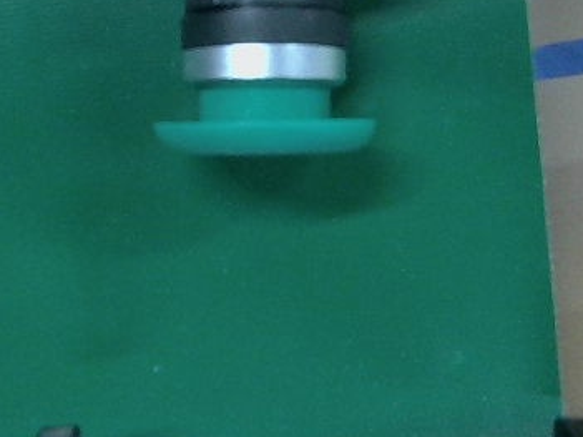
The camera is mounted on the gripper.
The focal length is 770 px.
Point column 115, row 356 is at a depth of 15.8 centimetres.
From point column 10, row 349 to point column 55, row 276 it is 1.8 centimetres.
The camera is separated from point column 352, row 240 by 15.5 centimetres.
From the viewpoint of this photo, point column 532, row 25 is 21.7 centimetres away.
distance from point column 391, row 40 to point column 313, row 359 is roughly 6.6 centimetres
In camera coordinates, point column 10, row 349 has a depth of 15.6 centimetres.
